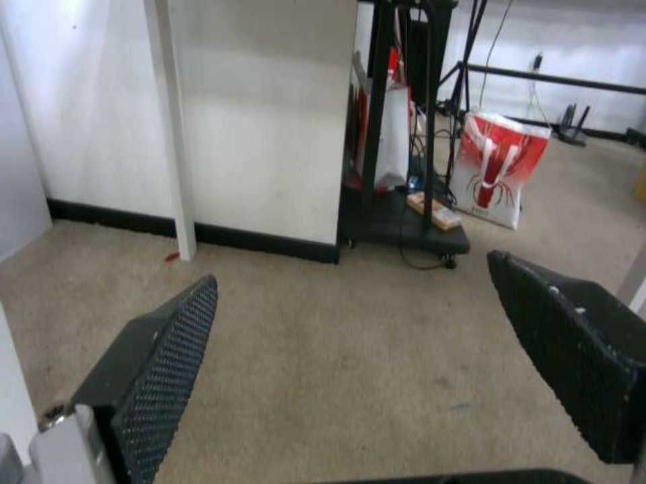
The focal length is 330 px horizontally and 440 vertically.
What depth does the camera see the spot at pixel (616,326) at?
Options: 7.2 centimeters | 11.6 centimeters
7.2 centimeters
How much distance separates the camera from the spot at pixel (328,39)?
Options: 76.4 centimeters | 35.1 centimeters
76.4 centimeters
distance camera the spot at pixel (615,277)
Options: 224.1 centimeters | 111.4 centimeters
111.4 centimeters
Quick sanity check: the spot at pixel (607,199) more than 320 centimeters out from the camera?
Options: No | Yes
No
